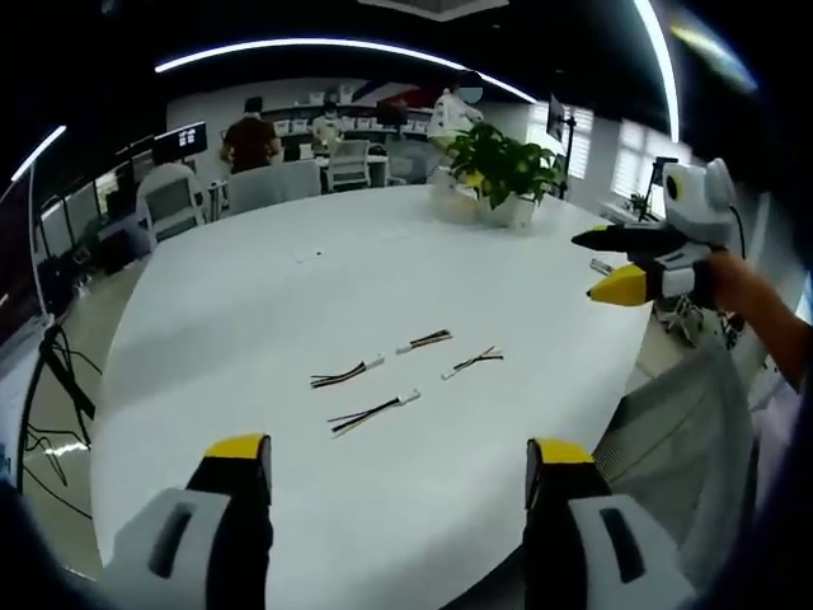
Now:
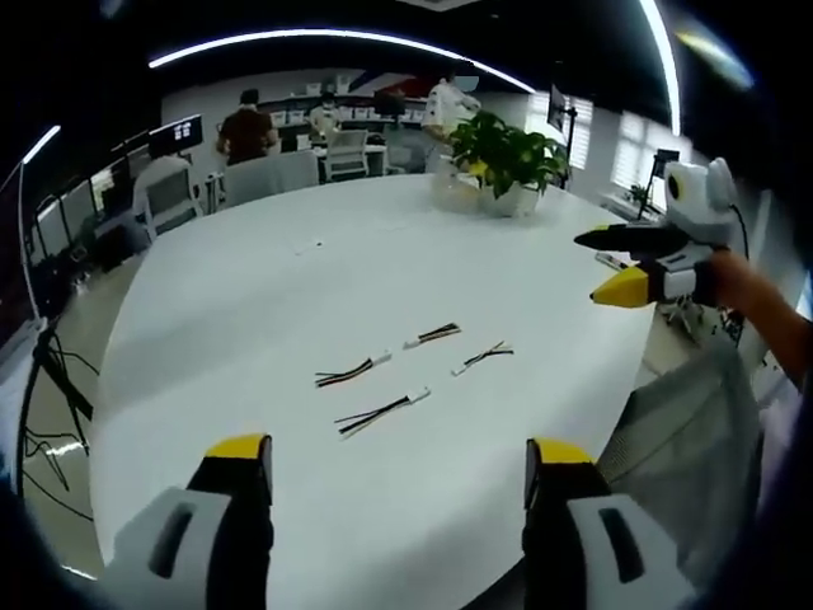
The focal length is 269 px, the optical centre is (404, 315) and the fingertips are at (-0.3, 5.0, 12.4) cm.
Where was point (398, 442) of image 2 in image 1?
[388, 442]
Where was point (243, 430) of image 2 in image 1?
[242, 430]
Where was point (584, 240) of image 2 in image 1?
[582, 241]
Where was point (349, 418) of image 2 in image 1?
[341, 418]
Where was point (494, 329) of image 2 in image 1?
[486, 336]
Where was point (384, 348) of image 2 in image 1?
[377, 352]
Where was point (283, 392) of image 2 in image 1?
[280, 393]
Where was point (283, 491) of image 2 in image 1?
[282, 491]
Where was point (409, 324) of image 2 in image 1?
[403, 330]
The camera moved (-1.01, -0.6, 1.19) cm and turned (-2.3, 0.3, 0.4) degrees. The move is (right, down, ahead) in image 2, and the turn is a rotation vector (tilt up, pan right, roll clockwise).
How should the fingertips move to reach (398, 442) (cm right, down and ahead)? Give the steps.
Same point in image 1: (388, 442)
Lens distortion: small
Corrected for the turn = (388, 442) rotated by (2.3, -0.3, -0.4) degrees = (388, 429)
Shift in y = 429 - 442 = -13 px
Pixels from centre = 429 - 315 = 114 px
Depth = (focal length * move down - pixels from centre * move ahead) / shift = (269 * (-0.6) - 114 * 1.19) / (-13) = (-161.4 - 135.66) / (-13) = -297.06 / (-13) = 22.9 cm
Right of the camera: about -0.6 cm
Down from the camera: about 11.9 cm
Offset = (right, down, depth) - fingertips = (-0.6, 11.9, 22.9) - (-0.3, 5.0, 12.4) = (-0.3, 6.9, 10.5) cm
Would the fingertips close on that exact spot? no
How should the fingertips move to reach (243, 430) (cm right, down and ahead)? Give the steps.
Same point in image 1: (242, 430)
Lens distortion: too large to triangulate
Depth: about 22.0 cm
Right of the camera: about -16.5 cm
Down from the camera: about 11.7 cm
Offset = (right, down, depth) - fingertips = (-16.5, 11.7, 22.0) - (-0.3, 5.0, 12.4) = (-16.2, 6.7, 9.6) cm
Would the fingertips close on that exact spot? no
